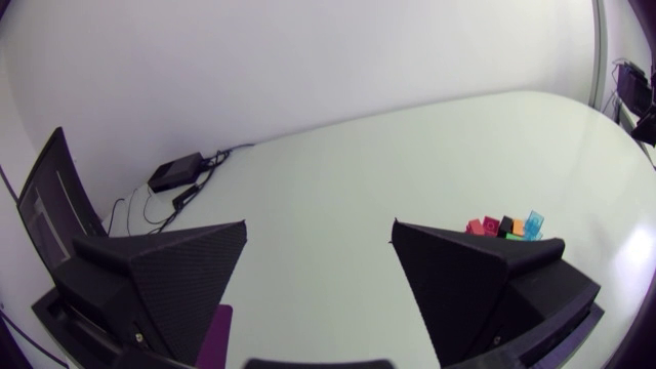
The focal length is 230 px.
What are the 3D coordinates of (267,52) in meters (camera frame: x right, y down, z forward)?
(-0.147, -0.335, 0.617)

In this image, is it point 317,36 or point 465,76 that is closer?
point 317,36

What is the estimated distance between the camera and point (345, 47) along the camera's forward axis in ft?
2.000

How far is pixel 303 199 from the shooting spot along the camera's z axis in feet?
1.682

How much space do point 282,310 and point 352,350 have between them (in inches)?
5.10

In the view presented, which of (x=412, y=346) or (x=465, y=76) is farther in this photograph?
(x=465, y=76)

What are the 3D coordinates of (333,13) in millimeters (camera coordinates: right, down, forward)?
(46, -425, 548)

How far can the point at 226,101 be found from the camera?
0.709m

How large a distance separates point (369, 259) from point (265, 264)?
188 millimetres

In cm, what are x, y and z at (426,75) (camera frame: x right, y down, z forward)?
(35.2, -29.2, 64.7)

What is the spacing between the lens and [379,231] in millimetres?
391

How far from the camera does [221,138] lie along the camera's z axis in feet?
2.607

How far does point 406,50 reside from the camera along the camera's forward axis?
605 millimetres

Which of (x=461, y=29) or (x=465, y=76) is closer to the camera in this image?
(x=461, y=29)

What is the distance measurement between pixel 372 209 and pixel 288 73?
0.467 meters

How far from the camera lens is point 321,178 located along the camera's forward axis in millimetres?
552

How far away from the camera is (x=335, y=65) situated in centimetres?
64.3

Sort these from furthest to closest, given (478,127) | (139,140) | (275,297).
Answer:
(139,140)
(478,127)
(275,297)

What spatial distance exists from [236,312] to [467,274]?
1.300 feet

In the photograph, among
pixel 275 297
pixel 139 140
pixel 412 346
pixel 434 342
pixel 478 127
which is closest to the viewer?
pixel 434 342

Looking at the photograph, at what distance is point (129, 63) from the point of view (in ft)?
1.901

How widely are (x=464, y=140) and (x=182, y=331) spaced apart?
2.060 ft

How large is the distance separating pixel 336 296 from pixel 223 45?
27.56 inches
